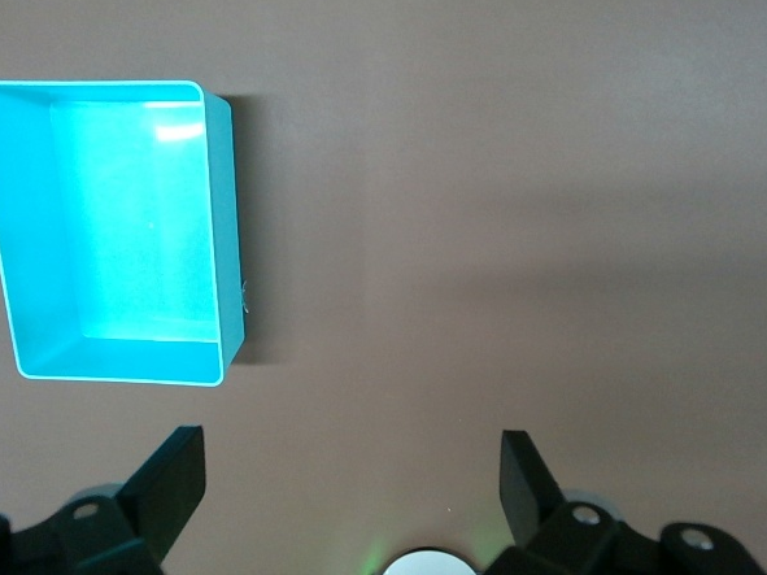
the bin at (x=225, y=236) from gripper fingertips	44.5cm
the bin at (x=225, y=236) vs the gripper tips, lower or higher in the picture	higher
